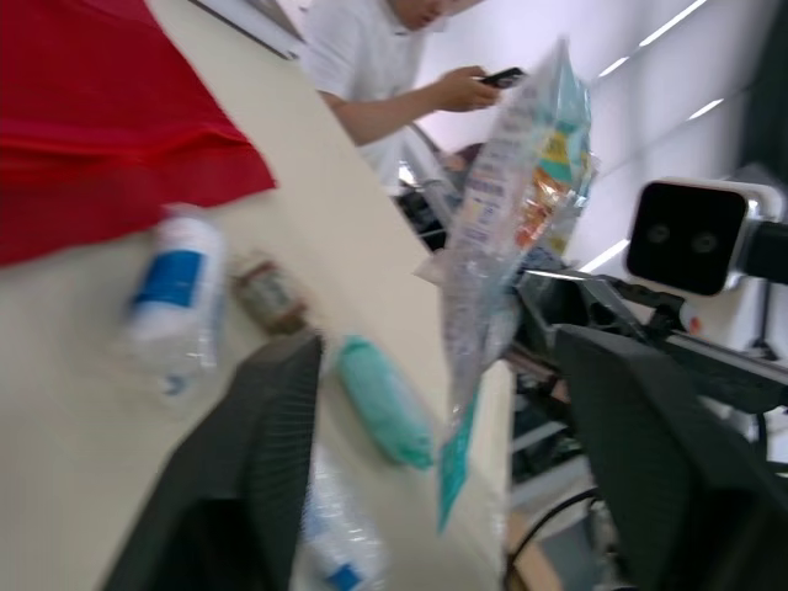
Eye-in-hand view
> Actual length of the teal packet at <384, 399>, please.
10.1cm
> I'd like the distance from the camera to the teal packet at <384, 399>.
30.8cm
